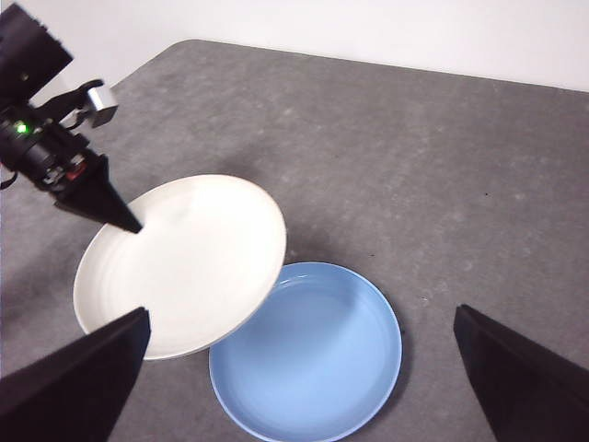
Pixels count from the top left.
(1) offset fingertips→the blue plate @ (307,370), gripper frame, all three axes
(a) 0.6 cm right; 22.6 cm down; 23.7 cm forward
(b) 0.6 cm right; 22.6 cm up; 23.7 cm forward
Solution: (a) 0.6 cm right; 22.6 cm down; 23.7 cm forward
(2) Q: lateral offset of the white plate @ (201,266) from the end effector's fingertips.
(a) 9.7 cm left
(b) 9.7 cm right
Solution: (a) 9.7 cm left
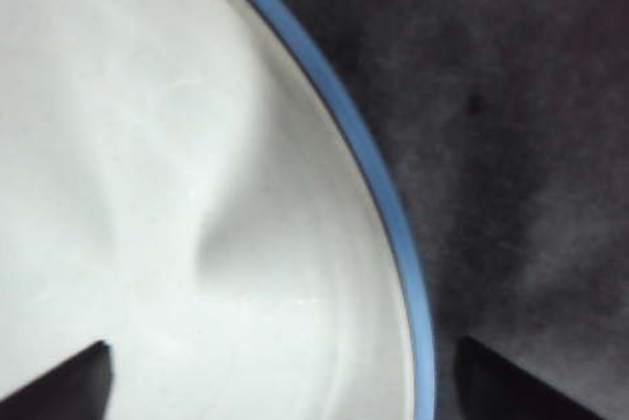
(3) offset fingertips→the white plate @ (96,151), gripper frame, all three axes
(a) 4.2 cm left; 3.7 cm down; 2.5 cm forward
(b) 4.2 cm right; 3.7 cm down; 2.5 cm forward
(c) 4.2 cm left; 3.7 cm up; 2.5 cm forward
(d) 4.2 cm right; 3.7 cm up; 2.5 cm forward
Solution: (c) 4.2 cm left; 3.7 cm up; 2.5 cm forward
